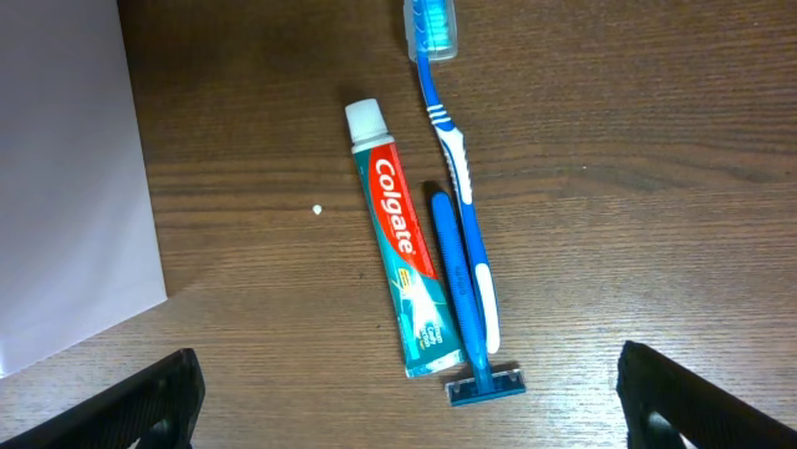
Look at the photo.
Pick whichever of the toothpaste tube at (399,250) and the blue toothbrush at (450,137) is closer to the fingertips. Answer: That's the toothpaste tube.
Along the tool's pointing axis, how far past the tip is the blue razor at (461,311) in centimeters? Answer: Something like 9.8 cm.
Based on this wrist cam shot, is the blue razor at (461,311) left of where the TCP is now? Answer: Nope
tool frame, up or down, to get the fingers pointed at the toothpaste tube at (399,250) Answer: Go down.
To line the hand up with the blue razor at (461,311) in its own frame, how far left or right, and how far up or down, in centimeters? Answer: It's 3.4 cm right and 5.6 cm down in the gripper's frame.
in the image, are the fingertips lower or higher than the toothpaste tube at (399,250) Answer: The fingertips are lower in the image.
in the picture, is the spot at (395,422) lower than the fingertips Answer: Yep.
